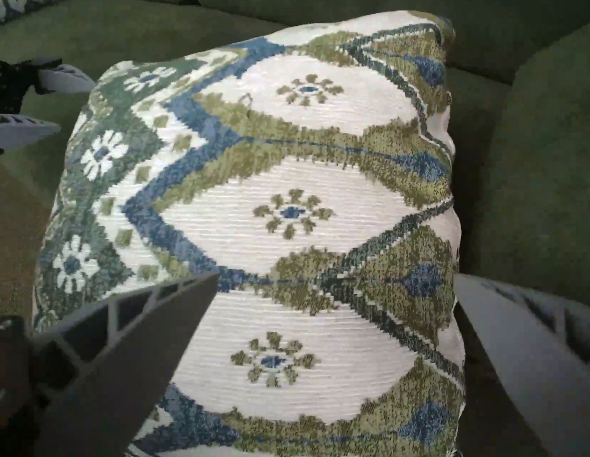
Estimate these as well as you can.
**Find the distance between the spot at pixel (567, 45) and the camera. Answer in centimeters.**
It's roughly 36.1 cm from the lens.

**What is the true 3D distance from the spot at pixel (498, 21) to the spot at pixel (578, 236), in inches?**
Close to 17.6 in.

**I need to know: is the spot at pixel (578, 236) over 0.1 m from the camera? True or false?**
True.

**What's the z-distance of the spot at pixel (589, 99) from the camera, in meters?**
Close to 0.261 m.

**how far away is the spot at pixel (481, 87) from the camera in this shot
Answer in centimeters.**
It's roughly 53.0 cm from the lens.

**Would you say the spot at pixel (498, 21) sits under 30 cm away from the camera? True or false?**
False.

